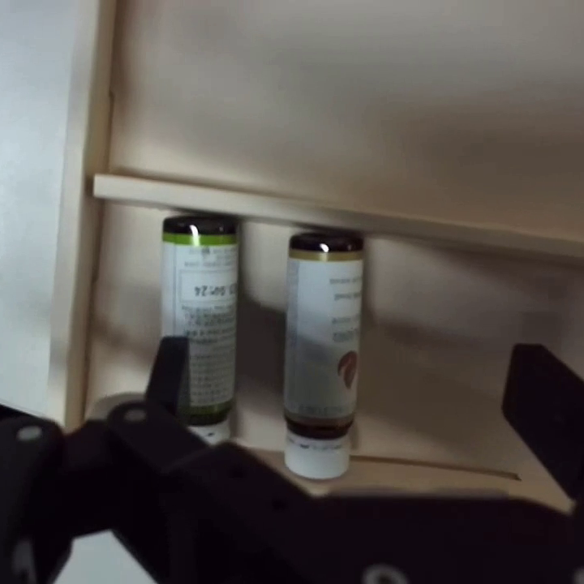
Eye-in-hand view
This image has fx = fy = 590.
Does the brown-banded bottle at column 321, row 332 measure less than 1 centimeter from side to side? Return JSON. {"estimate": false}
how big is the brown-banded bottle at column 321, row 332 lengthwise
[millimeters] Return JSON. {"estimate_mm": 81}
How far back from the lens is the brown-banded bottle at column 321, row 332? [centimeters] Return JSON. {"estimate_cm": 18.5}
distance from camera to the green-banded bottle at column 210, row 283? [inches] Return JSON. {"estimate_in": 7.1}
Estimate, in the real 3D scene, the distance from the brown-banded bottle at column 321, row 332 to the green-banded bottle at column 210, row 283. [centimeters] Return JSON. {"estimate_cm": 3.8}
